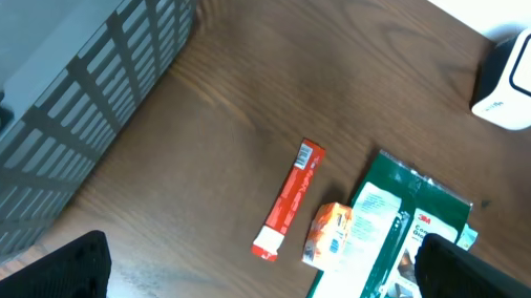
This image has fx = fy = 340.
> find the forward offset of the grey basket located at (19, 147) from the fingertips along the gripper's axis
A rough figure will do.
~11 cm.
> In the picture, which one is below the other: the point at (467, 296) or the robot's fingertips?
The point at (467, 296).
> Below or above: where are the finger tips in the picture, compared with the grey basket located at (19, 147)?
Below.
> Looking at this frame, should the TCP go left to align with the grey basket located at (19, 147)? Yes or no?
Yes.
